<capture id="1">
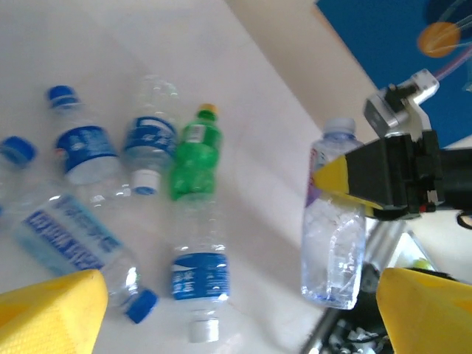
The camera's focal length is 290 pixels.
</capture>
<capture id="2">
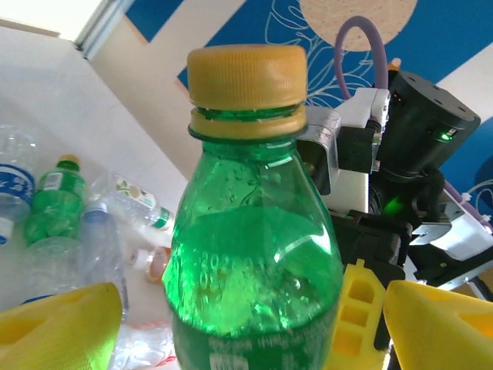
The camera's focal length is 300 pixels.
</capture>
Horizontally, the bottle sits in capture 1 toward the right.
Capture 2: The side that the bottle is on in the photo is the left.
